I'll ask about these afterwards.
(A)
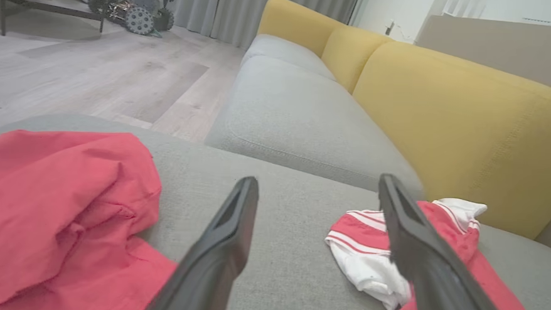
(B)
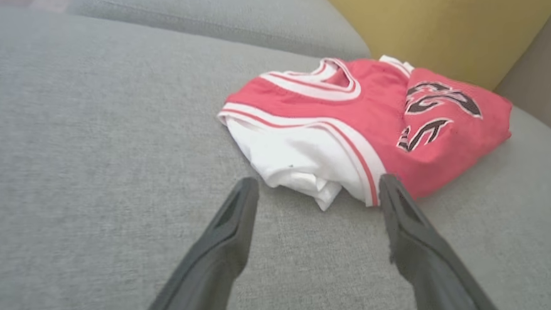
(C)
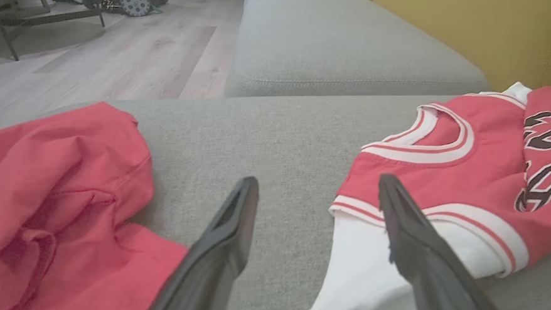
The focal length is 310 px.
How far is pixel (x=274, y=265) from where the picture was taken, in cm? Close to 19.4 centimetres.
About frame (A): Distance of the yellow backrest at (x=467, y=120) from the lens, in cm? Somewhere near 74.5 centimetres.
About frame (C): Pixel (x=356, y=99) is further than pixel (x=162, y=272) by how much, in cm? Just about 24.6 centimetres.
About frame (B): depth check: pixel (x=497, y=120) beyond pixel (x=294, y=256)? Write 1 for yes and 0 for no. 1
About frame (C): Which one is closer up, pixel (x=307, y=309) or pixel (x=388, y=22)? Pixel (x=307, y=309) sits closer.
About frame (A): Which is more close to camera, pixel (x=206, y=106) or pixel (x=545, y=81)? Closer: pixel (x=545, y=81)
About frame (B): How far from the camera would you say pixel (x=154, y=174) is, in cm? I'd estimate 18.6 centimetres.
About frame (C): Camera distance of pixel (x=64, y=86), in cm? It's about 138.3 centimetres away.
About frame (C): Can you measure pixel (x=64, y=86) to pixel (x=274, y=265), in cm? Around 151.9 centimetres.
